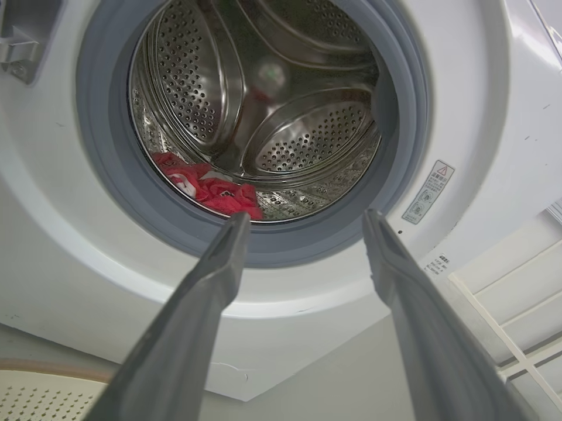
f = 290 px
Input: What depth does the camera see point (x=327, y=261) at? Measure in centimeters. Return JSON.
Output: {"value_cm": 38.9}
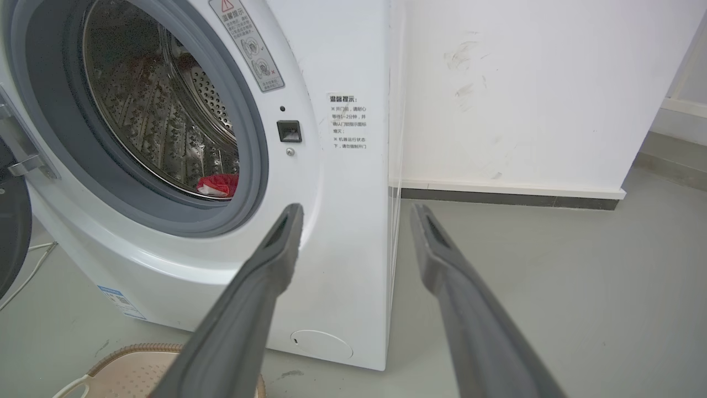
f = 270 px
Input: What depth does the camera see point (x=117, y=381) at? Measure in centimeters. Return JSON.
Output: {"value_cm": 42.9}
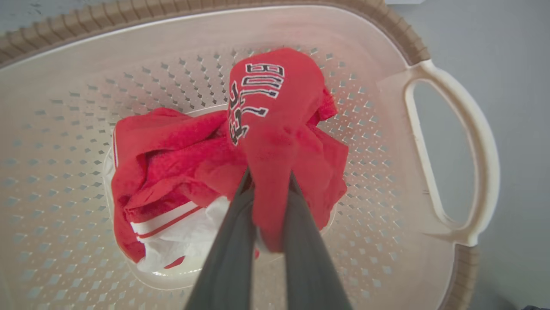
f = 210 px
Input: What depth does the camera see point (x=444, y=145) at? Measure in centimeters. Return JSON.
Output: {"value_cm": 30.8}
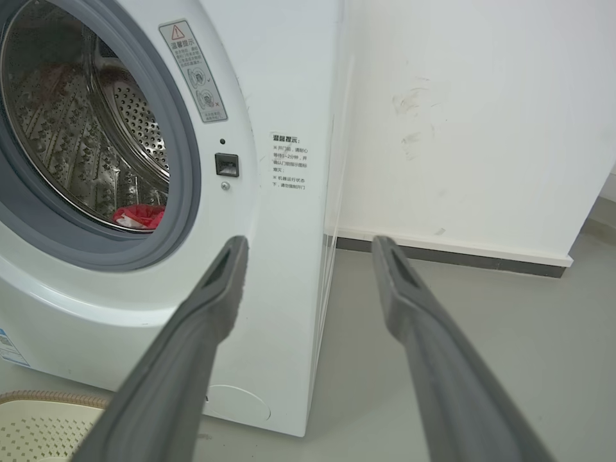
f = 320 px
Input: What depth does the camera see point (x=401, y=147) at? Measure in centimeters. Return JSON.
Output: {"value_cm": 84.2}
